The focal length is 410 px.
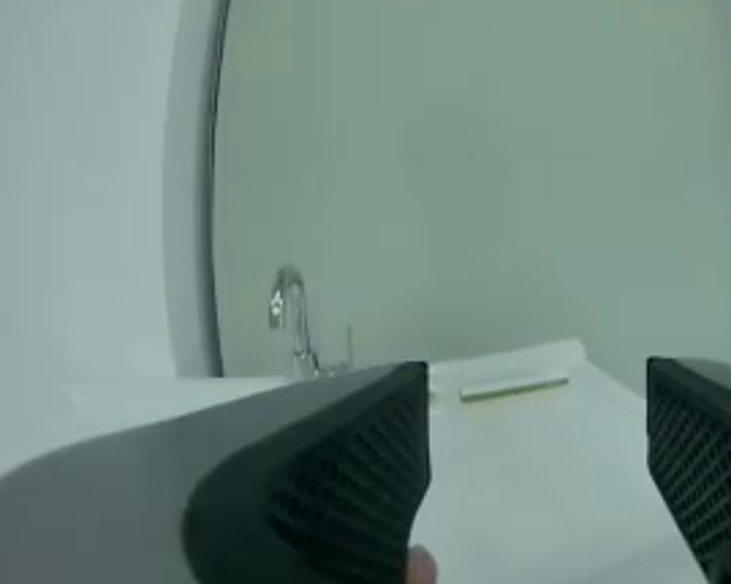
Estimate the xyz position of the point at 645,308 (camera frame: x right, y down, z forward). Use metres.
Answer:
(0.656, 0.077, 0.861)

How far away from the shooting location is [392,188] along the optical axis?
85.3 centimetres

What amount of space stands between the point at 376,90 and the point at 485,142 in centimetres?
25.9

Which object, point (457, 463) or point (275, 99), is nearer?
point (457, 463)

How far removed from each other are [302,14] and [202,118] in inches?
11.84

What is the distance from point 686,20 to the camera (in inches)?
27.43

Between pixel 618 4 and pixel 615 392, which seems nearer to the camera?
pixel 615 392

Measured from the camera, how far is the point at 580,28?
29.16 inches

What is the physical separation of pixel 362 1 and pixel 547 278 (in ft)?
2.456

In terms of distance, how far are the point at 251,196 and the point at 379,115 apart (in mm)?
309

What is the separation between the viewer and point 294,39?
812 millimetres

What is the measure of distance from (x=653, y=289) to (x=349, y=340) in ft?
2.362

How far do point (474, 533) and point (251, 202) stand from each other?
700 mm

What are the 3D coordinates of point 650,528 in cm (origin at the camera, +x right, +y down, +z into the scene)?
(23.9, 25.0, 32.9)

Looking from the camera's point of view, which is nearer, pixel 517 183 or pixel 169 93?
pixel 169 93

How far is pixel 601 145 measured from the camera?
2.605ft

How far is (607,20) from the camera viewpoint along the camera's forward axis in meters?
0.727

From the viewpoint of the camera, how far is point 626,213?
0.820 m

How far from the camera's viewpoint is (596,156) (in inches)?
31.53

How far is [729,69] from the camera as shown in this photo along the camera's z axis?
2.323 feet

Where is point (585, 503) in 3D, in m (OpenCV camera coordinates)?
(0.217, 0.253, 0.418)
